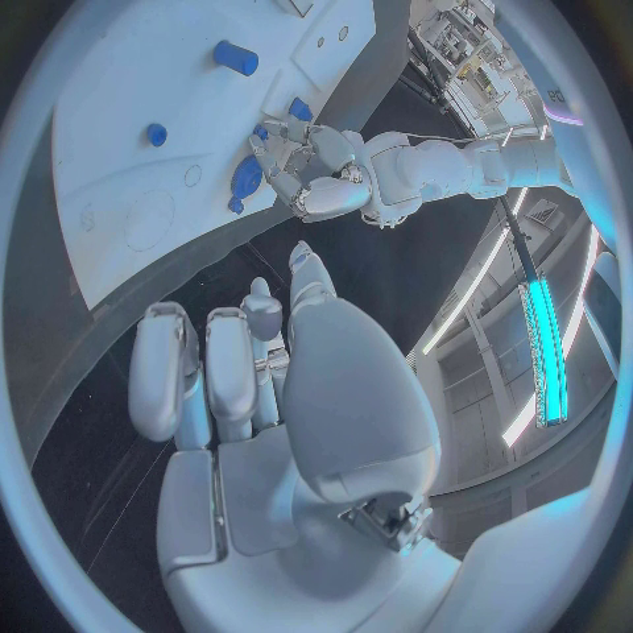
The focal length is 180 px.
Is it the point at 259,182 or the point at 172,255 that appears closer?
the point at 172,255

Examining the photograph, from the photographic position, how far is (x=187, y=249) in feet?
0.795

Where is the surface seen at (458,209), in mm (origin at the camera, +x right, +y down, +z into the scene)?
(858, -493, 738)

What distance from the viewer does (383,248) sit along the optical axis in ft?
2.938

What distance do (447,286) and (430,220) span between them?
386mm

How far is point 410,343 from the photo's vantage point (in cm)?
114.4

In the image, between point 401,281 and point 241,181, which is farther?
point 401,281

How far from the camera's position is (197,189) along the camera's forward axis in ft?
0.575

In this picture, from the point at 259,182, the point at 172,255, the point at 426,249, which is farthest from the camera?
the point at 426,249

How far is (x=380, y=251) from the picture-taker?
90.1 centimetres

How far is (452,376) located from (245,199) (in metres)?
3.080

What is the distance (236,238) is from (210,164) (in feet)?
0.699

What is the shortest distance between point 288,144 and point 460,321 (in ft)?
10.294

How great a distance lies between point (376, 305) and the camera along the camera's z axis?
1.010m

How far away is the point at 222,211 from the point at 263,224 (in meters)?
0.215

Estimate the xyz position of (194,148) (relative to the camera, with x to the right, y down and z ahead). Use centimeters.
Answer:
(-12.0, -13.9, 13.0)

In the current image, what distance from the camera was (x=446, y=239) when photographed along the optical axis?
0.828 metres

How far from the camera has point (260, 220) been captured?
430 millimetres

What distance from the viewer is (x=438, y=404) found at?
179.4 centimetres

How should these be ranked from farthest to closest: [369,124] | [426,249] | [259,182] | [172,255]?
1. [426,249]
2. [369,124]
3. [259,182]
4. [172,255]

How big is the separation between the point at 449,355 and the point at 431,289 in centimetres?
200.5

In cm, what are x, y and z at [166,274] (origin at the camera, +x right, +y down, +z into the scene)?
(-22.5, -5.1, 22.4)

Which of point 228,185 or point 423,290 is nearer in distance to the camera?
point 228,185
